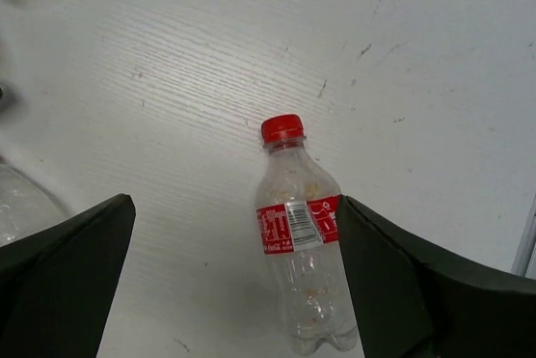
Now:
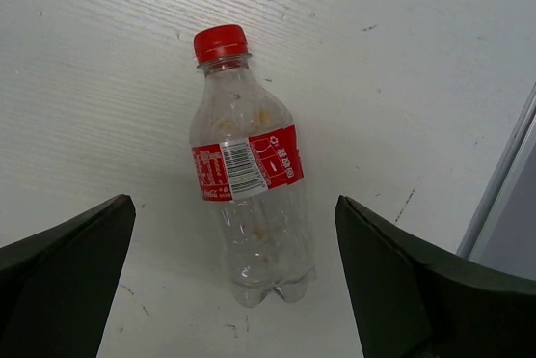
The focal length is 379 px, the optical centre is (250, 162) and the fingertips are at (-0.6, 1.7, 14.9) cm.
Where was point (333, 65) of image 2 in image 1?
[370, 148]
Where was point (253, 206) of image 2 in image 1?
[311, 258]
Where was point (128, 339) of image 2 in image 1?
out of view
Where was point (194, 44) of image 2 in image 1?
[261, 129]
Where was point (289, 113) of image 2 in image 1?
[337, 184]
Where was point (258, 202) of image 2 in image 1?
[315, 254]
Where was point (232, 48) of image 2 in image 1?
[292, 132]
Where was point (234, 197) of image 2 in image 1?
[295, 249]
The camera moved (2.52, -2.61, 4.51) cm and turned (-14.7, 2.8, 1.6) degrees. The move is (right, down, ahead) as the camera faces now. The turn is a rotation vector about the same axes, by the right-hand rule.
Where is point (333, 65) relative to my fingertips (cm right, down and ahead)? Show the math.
Match in image 1: (370, 148)
Lens distortion: small
Corrected for the turn = (370, 148) rotated by (14.7, -2.8, -1.6) degrees = (353, 45)
Parallax in x = 353 - 333 = 20 px
Pixels from centre = 353 - 250 = 103 px
Depth = (focal length × move right - pixels from centre × move ahead) / parallax = (379 × 2.52 - 103 × 4.51) / 20 = (955.08 - 464.53) / 20 = 490.55 / 20 = 24.5 cm
Right of the camera = (x - centre x) × depth / focal length = (333 - 250) × 24.5 / 379 = 5.4 cm
Down from the camera = (y - centre y) × depth / focal length = (65 - 162) × 24.5 / 379 = -6.3 cm
Offset = (right, down, depth) - fingertips = (5.4, -6.3, 24.5) - (-0.6, 1.7, 14.9) = (6.0, -8.0, 9.6) cm
Would closing now pinch that exact spot? no
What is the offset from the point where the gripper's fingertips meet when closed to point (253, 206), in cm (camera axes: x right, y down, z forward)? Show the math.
Match in image 1: (311, 258)
Lens distortion: small
Corrected for the turn = (311, 258) rotated by (14.7, -2.8, -1.6) degrees = (292, 157)
Parallax in y = 157 - 206 = -49 px
Pixels from centre = 157 - 162 = -5 px
Depth = (focal length × move down - pixels from centre × move ahead) / parallax = (379 × (-2.61) - (-5) × 4.51) / (-49) = (-989.19 - (-22.55)) / (-49) = -966.64 / (-49) = 19.7 cm
Right of the camera = (x - centre x) × depth / focal length = (253 - 250) × 19.7 / 379 = 0.2 cm
Down from the camera = (y - centre y) × depth / focal length = (206 - 162) × 19.7 / 379 = 2.3 cm
Offset = (right, down, depth) - fingertips = (0.2, 2.3, 19.7) - (-0.6, 1.7, 14.9) = (0.8, 0.6, 4.8) cm
Would closing now pinch that exact spot? no
